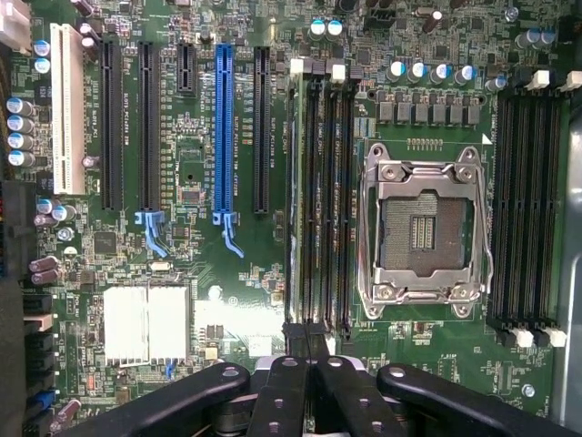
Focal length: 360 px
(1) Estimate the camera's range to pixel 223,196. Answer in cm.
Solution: 20.1 cm
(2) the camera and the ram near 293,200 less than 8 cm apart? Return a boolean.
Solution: False
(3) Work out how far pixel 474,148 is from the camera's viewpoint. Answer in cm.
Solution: 21.3 cm
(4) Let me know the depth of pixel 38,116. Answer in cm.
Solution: 19.4 cm
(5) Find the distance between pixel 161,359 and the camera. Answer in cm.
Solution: 20.7 cm
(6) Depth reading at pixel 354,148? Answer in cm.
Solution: 20.8 cm
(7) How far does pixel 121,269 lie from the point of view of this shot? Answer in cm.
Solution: 20.4 cm
